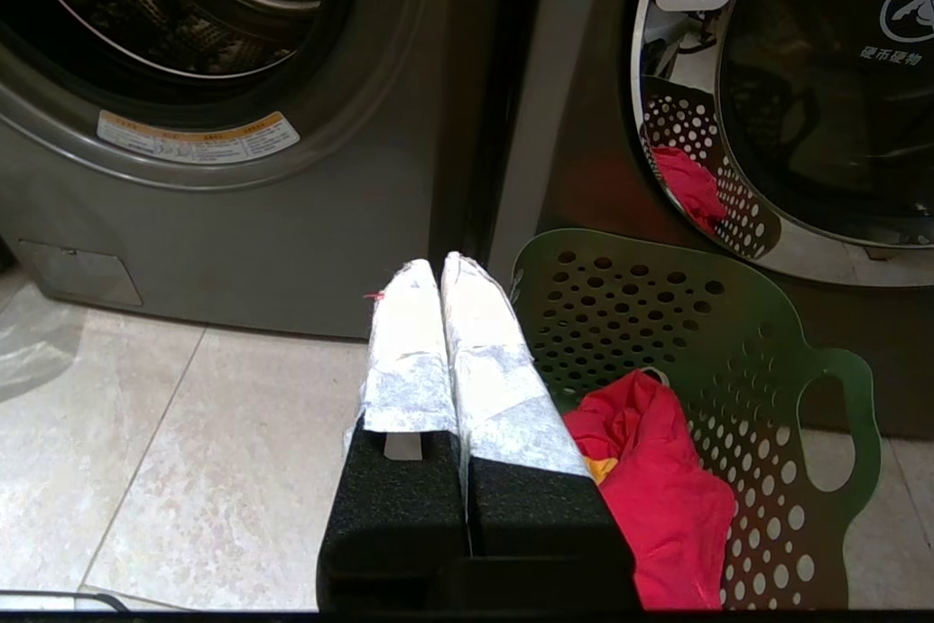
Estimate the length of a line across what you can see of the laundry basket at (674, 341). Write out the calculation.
Physical span ≈ 36.1 cm
Edges: (579, 228), (844, 541)
Span in the image = √((844 − 579)² + (541 − 228)²) = 410 px
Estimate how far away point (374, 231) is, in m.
0.744
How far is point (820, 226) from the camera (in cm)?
57.0
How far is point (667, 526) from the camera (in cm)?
56.5
